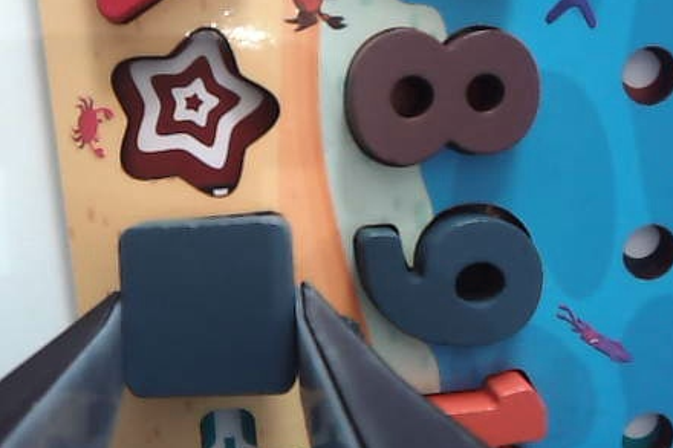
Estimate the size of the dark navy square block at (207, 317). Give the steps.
True size ≈ 3.1 cm
Opposite edges: (205, 219), (210, 393)
Apparent size = √((210 - 205)² + (393 - 219)²) = 174 px
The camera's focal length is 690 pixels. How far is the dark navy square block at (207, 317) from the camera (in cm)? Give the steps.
Distance = focal length × true size / apparent size = 690 × 3.1 / 174 = 12.3 cm
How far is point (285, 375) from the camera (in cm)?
12.1
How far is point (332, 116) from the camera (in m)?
0.14
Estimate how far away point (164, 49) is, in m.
0.14
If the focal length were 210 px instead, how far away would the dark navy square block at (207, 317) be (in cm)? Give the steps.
Distance = focal length × true size / apparent size = 210 × 3.1 / 174 = 3.7 cm
